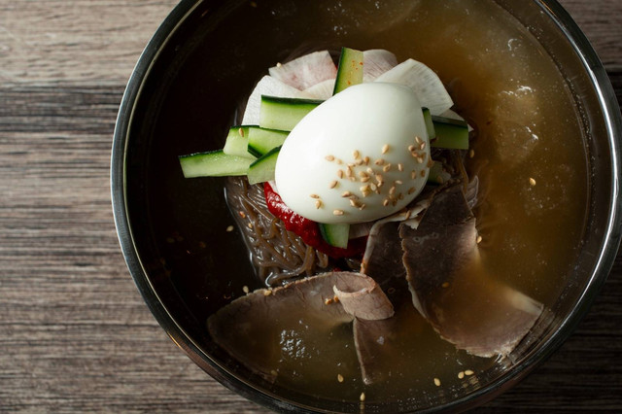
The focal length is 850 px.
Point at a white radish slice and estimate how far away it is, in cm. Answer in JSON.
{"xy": [420, 85], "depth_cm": 30.8}
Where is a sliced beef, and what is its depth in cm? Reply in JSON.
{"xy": [296, 325], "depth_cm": 31.1}
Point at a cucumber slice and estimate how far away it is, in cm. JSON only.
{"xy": [213, 164], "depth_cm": 31.2}
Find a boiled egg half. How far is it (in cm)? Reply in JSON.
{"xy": [357, 156], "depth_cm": 28.3}
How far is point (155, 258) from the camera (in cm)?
31.4
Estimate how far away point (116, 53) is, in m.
0.355
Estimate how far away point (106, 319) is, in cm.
36.0
